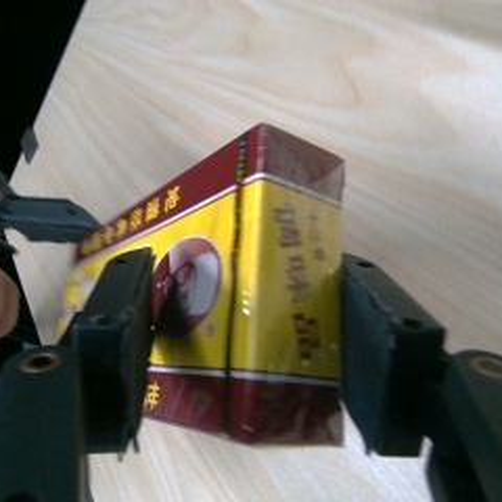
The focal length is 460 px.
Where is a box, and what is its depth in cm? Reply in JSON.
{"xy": [239, 224], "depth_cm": 8.6}
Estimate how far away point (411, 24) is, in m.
0.16
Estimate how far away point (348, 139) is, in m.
0.17
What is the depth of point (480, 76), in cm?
14.0
